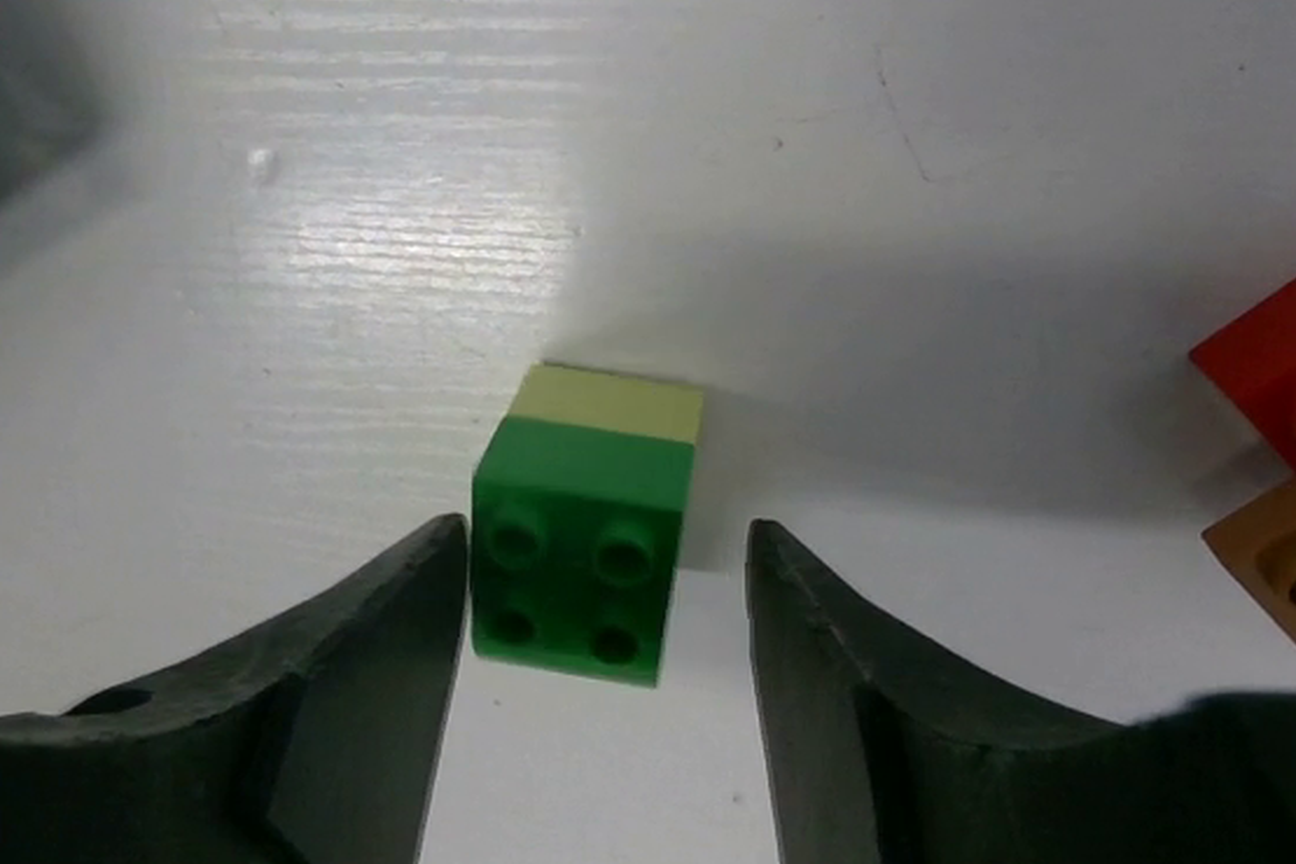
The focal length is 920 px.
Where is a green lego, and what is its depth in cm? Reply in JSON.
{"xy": [584, 561], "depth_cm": 13.8}
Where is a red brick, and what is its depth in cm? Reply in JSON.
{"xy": [1294, 351], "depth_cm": 13.3}
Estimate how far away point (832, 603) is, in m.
0.104
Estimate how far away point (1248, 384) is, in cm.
13.6
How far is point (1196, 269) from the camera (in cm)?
14.3
